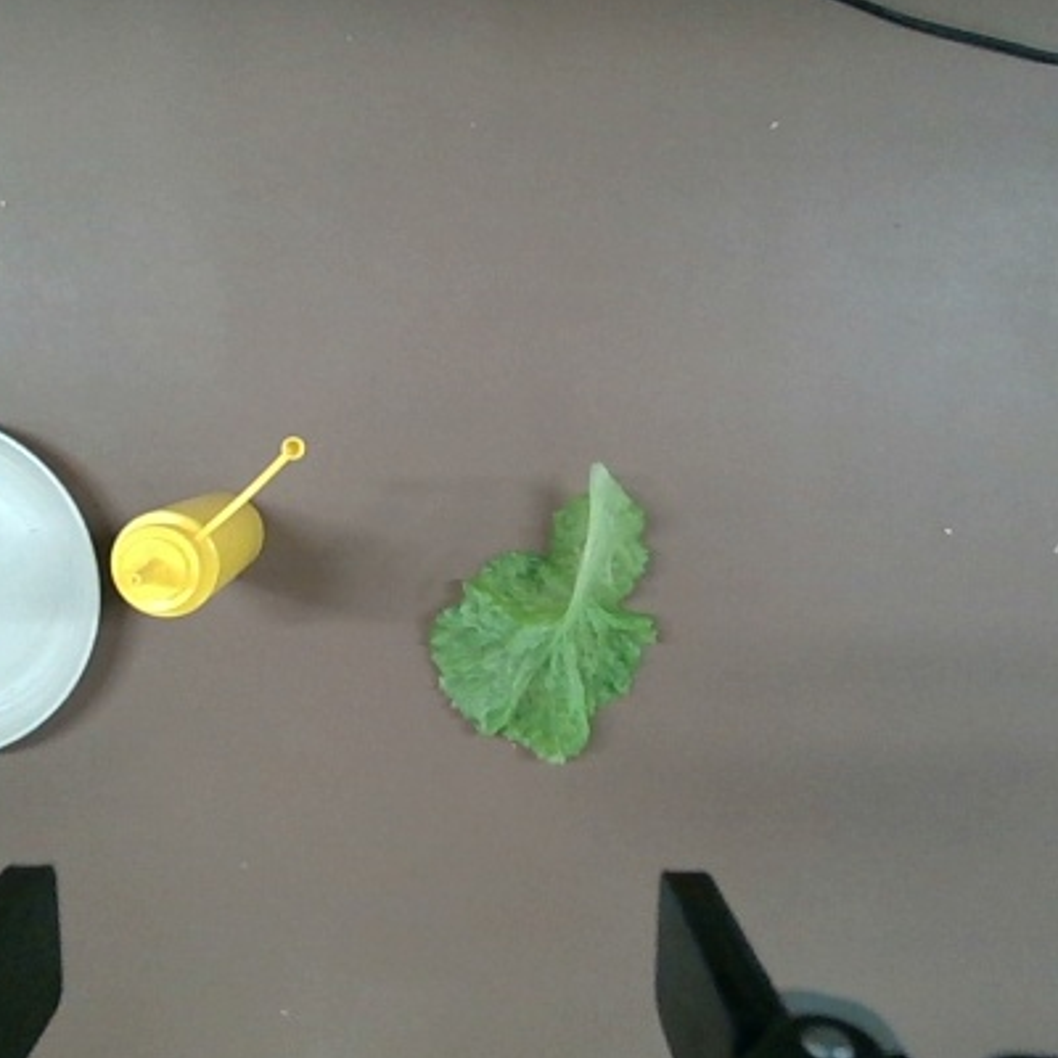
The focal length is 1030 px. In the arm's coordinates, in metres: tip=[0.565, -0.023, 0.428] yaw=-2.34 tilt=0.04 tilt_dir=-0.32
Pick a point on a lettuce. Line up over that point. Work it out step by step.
Lettuce: at (548, 628)
Spot straight below the gripper: (423, 570)
Error right in the image ≈ 0.070 m
Error up in the image ≈ -0.030 m
Image right, in the arm's axes = (cos(yaw), sin(yaw)) = (cos(-2.34), sin(-2.34)) = (-0.696, -0.718)
Image up, in the arm's axes = (-sin(yaw), cos(yaw)) = (0.718, -0.696)
Move = error right · image right + error up · image up = 0.070 · (-0.696, -0.718) + (-0.030) · (0.718, -0.696) = (-0.070, -0.029) m
Goal = tip + move = (0.565, -0.023) + (-0.070, -0.029) = (0.495, -0.052) m
Distance to move = √((-0.070)² + (-0.029)²) = 0.076 m
Lined up to begin with (within 0.02 m)? 0.076 ≥ 0.02, so no
